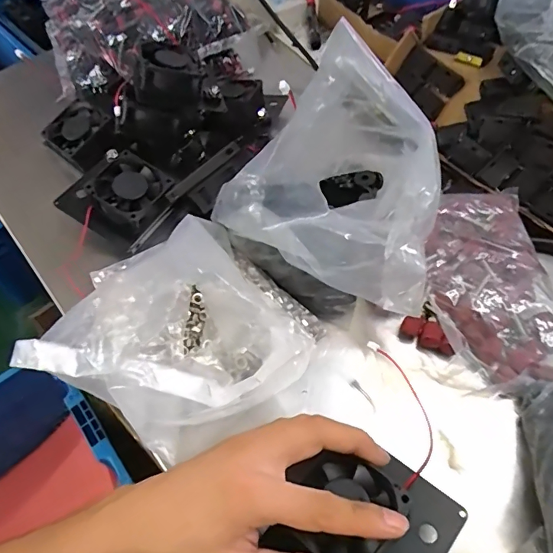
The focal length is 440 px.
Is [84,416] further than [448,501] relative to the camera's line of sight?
Yes

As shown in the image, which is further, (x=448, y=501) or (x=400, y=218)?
(x=400, y=218)

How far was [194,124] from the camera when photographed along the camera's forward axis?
46.5 centimetres

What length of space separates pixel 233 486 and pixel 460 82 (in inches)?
17.58

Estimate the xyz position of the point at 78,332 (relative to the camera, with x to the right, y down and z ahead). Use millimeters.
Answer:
(-117, 33, 261)

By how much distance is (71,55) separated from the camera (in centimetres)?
53.9

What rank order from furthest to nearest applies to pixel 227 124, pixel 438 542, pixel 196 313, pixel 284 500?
pixel 227 124 → pixel 196 313 → pixel 438 542 → pixel 284 500

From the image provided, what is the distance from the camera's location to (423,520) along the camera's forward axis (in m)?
0.264

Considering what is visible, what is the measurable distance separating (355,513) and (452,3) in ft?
1.670

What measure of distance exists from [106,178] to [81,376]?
231 millimetres

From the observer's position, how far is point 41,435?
1037 mm

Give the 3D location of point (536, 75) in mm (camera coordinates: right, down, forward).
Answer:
(245, -189, 415)

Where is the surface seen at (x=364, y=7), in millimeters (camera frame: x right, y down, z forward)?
(122, -372, 610)

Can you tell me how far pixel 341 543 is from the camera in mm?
250

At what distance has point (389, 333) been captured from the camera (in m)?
0.367

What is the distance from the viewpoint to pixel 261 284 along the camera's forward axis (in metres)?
0.354

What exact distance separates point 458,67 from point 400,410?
0.368m

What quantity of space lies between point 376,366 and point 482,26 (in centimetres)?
39.5

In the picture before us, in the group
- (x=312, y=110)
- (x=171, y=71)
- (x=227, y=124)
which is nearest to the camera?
(x=312, y=110)

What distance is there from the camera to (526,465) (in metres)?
0.303

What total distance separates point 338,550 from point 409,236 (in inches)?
7.86

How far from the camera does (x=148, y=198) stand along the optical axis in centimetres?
41.1
